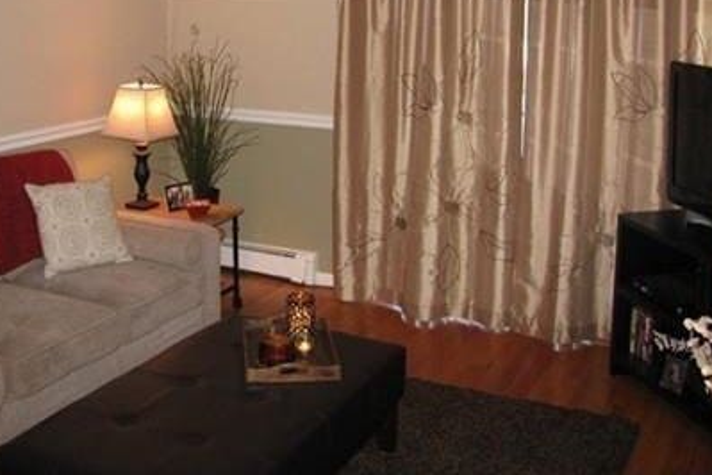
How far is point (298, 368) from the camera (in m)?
3.215
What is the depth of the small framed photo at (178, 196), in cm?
490.2
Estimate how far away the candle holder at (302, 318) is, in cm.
338.5
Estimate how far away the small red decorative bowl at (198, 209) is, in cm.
479.3
